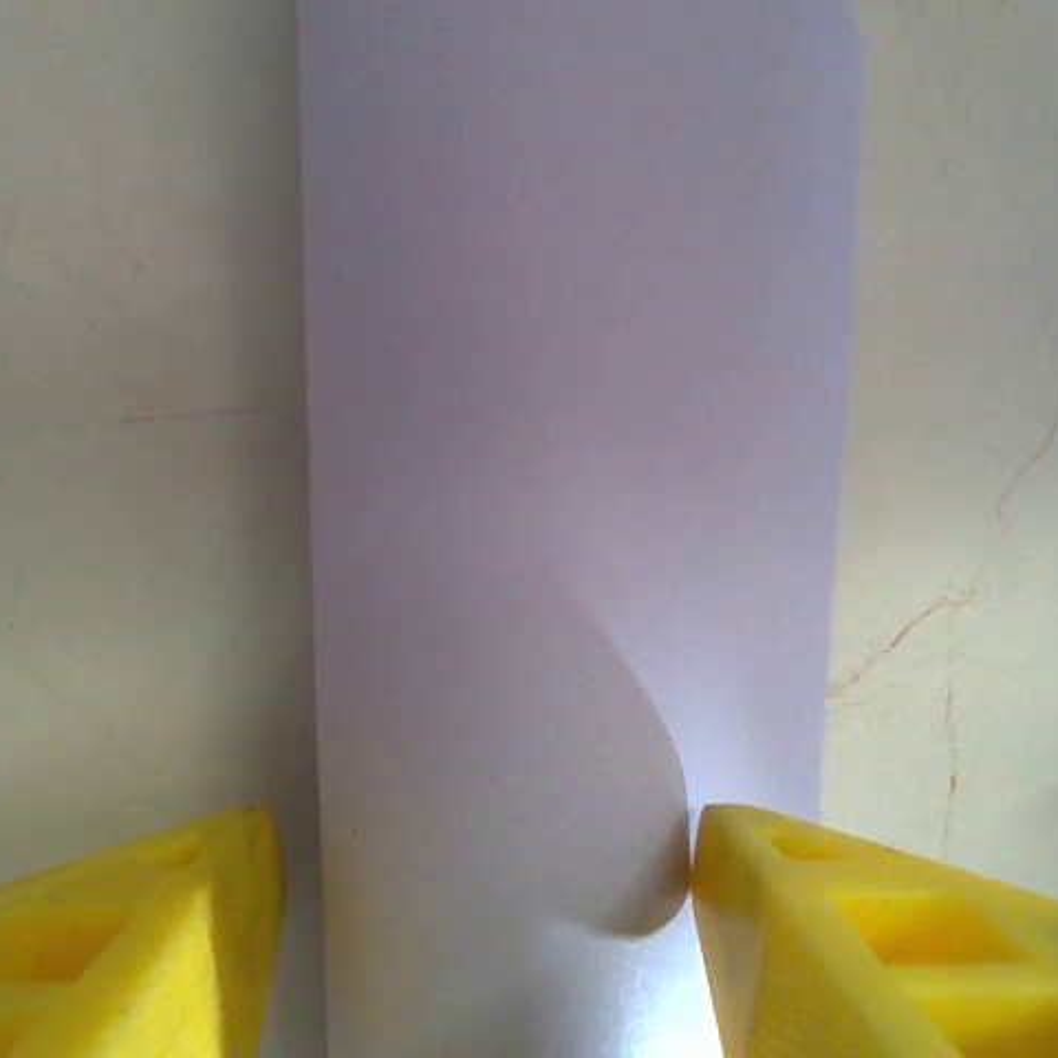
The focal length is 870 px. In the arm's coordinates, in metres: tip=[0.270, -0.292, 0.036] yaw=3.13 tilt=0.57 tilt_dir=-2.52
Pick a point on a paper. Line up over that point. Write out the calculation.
Paper: pixel (583, 208)
Where the gripper would land: (487, 850)
Offset right in the picture ≈ 0.019 m
Offset up in the picture ≈ 0.071 m
Picture right, in the arm's axes = (cos(yaw), sin(yaw)) = (cos(3.13), sin(3.13)) = (-1.000, 0.012)
Picture up, in the arm's axes = (-sin(yaw), cos(yaw)) = (-0.012, -1.000)
Move = offset right × picture right + offset up × picture up = 0.019 × (-1.000, 0.012) + 0.071 × (-0.012, -1.000) = (-0.020, -0.071) m
Target = tip + move = (0.270, -0.292) + (-0.020, -0.071) = (0.250, -0.363) m
Distance to move = √((-0.020)² + (-0.071)²) = 0.074 m
Lined up before moving (within 0.02 m)? 0.074 ≥ 0.02, so no
